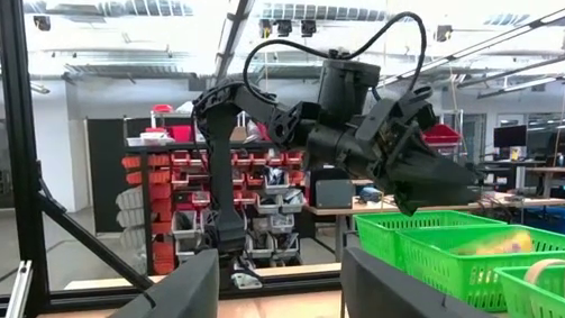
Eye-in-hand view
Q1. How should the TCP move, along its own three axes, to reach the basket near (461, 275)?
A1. 0.176 meters right, 0.116 meters down and 0.174 meters forward

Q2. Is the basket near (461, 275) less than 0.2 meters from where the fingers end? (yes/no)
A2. no

